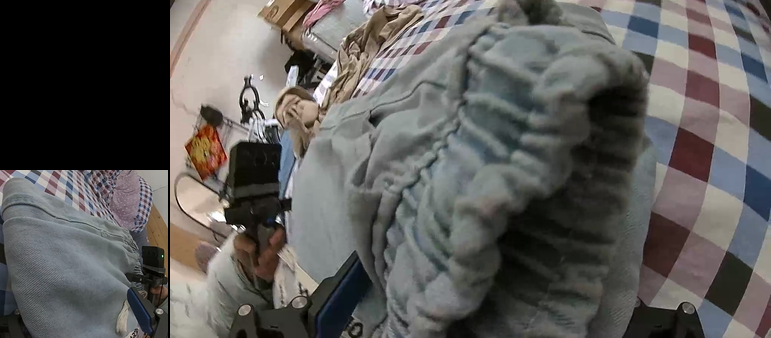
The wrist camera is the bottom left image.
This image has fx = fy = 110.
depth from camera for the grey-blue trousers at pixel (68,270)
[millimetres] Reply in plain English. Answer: From the viewpoint of this photo, the grey-blue trousers at pixel (68,270) is 86 millimetres away.
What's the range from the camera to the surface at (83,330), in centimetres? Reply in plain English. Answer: The surface at (83,330) is at a depth of 8.4 centimetres.
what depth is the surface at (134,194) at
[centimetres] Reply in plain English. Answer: The surface at (134,194) sits 66.4 centimetres from the camera.
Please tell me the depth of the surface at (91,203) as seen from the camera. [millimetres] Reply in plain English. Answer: From where the picture was taken, the surface at (91,203) is about 352 millimetres away.
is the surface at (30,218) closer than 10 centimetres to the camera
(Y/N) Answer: Y
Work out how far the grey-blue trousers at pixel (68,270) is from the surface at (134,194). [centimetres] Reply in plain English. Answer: The grey-blue trousers at pixel (68,270) and the surface at (134,194) sit about 82.5 centimetres from each other.
